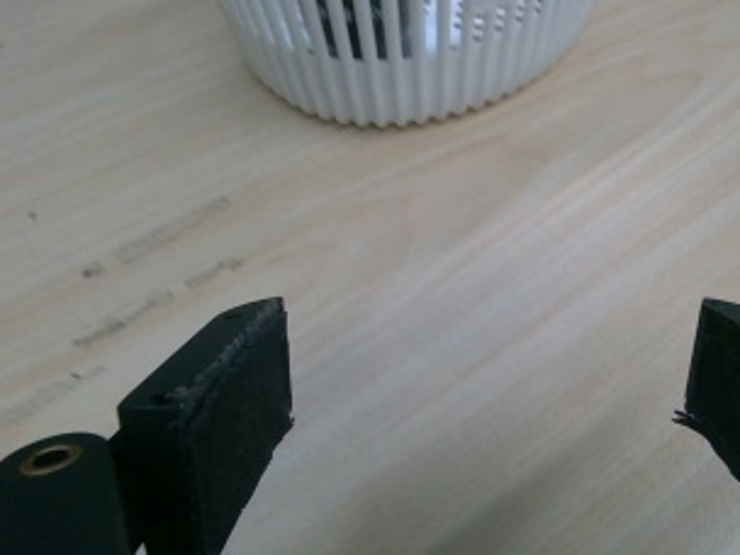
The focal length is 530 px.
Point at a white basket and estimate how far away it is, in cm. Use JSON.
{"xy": [458, 52], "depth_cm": 16.9}
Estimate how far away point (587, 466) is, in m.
0.134
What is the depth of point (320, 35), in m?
0.161
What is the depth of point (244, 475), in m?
0.080
